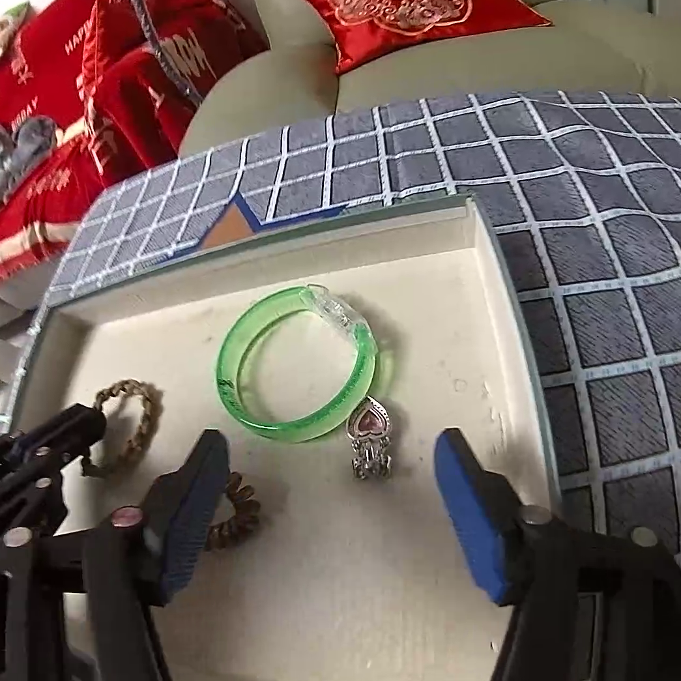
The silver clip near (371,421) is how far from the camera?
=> 15.6 cm
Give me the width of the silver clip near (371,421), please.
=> 1.6 cm
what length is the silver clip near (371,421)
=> 3.2 cm
